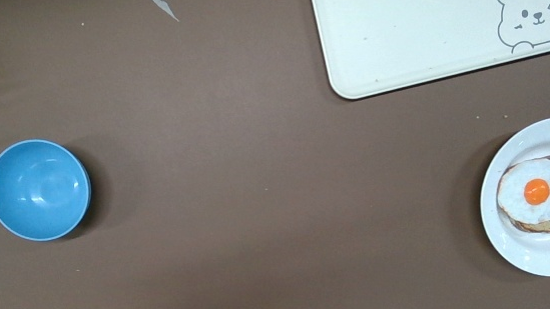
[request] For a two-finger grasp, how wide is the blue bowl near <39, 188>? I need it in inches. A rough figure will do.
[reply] 5in
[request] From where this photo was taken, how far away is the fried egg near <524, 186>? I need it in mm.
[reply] 528mm
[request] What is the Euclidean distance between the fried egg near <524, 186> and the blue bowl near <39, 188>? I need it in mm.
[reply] 676mm
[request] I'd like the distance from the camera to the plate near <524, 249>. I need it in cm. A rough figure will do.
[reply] 55cm
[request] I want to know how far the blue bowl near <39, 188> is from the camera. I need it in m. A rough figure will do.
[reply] 0.55m
